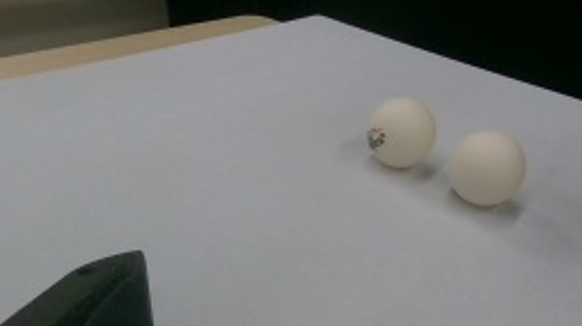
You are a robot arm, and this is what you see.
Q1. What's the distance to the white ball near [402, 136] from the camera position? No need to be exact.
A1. Around 27 cm.

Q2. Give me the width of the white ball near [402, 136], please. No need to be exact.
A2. roughly 4 cm

